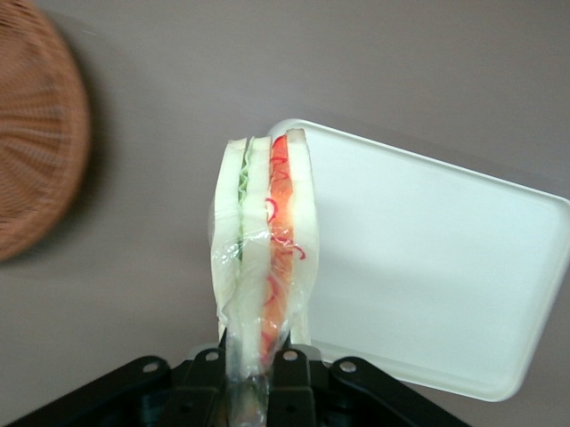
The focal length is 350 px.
the sandwich at pixel (264,240) depth value ... 0.145m.
Euclidean the cream tray at pixel (427,258)–the point at (127,25) ... 0.429m.
camera depth of the round brown wicker basket at pixel (36,160) ... 0.372m.
distance camera to the cream tray at pixel (427,258) ... 0.412m.
viewer distance to the point at (364,12) ... 0.378m.
